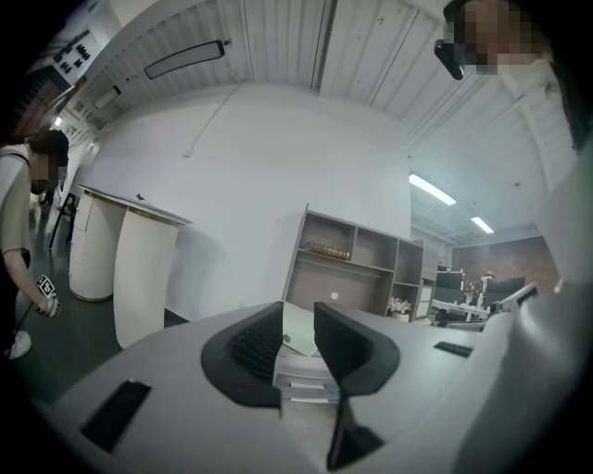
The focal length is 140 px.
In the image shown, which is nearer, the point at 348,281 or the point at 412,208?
the point at 348,281

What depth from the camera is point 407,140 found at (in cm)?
145.2

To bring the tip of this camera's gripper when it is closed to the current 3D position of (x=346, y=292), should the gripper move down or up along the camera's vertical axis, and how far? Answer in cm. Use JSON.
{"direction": "down", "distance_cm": 30.6}

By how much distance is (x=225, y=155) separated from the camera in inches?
37.34

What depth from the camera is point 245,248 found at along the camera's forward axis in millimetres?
851

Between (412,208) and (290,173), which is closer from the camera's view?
(290,173)

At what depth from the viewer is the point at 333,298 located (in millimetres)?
829

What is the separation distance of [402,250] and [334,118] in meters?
1.32

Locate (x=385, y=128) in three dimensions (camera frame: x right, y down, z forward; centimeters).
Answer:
(94.5, -117.4, 113.9)

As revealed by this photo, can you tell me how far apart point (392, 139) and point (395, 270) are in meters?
1.33

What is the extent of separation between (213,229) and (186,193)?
40.4 cm

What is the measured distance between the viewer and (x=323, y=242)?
0.88 m

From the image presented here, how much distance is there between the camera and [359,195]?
0.96 meters

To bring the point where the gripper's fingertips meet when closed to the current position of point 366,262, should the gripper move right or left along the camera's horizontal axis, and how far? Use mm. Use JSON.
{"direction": "right", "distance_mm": 449}

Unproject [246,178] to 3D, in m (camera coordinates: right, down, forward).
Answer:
(-0.369, -0.419, 0.927)

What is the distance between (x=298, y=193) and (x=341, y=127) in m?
0.83

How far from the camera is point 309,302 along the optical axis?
816 mm

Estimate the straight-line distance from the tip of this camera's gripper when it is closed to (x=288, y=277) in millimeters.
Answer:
621

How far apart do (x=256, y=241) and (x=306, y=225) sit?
33.4 cm

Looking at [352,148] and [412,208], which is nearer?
[352,148]

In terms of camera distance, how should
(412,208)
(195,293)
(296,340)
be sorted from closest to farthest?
(296,340)
(195,293)
(412,208)

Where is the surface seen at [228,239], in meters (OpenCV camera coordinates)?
(-0.455, 0.018, 0.852)

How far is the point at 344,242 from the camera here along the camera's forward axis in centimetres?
89.0

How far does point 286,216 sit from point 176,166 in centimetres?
109.3

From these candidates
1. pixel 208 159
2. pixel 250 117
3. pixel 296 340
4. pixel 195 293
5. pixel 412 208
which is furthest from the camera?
pixel 412 208

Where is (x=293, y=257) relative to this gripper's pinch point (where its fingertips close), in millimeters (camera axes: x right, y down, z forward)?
(-35, 58, 613)

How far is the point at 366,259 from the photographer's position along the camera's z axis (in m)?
0.88
